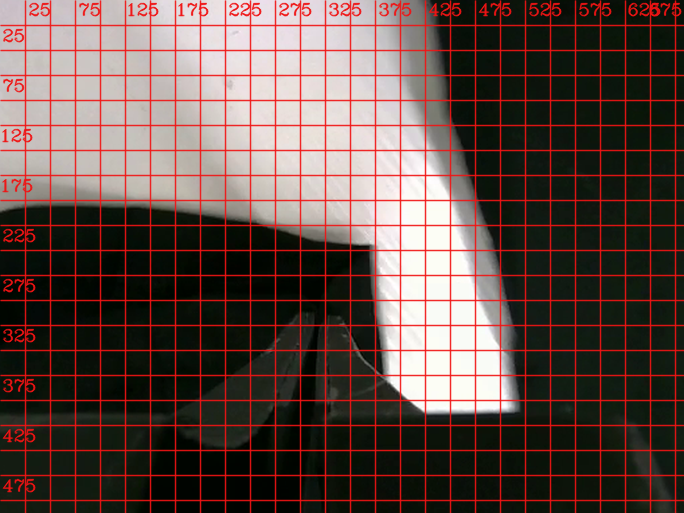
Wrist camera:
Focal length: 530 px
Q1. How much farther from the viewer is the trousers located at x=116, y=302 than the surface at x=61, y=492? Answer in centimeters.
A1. 15 cm.

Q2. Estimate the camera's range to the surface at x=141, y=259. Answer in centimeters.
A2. 18 cm.

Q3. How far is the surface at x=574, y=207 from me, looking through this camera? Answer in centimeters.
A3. 18 cm.

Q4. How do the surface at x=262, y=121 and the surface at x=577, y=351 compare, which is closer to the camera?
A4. The surface at x=262, y=121.

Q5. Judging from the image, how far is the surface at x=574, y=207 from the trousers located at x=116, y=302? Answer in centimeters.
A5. 16 cm.

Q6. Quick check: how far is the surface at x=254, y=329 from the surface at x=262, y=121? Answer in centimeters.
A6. 7 cm.

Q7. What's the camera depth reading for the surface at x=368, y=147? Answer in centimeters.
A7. 17 cm.

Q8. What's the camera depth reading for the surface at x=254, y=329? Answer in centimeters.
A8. 18 cm.

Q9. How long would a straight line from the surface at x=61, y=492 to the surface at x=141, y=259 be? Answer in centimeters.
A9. 16 cm.

